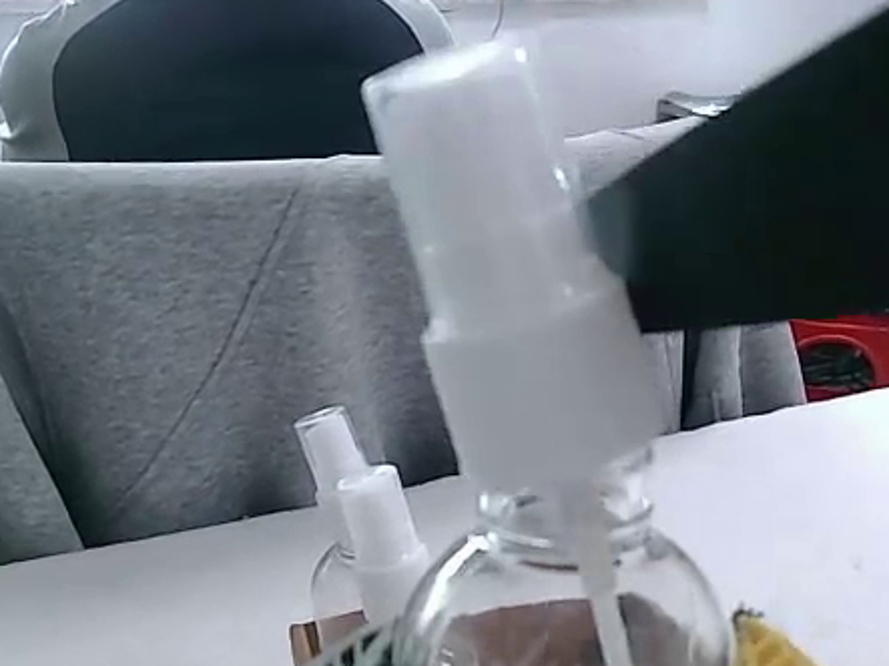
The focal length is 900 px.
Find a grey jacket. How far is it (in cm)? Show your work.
Location: (107, 338)
Edges: (94, 165), (166, 532)
Span in the image = sqrt((166 - 94)^2 + (532 - 165)^2) = 374 px
True span: about 20.8 cm
Depth = focal length * true span / span in the image = 900 * 20.8 / 374 = 50.1 cm
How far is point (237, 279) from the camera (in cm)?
49.6
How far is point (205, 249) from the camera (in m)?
0.486
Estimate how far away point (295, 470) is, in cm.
54.7
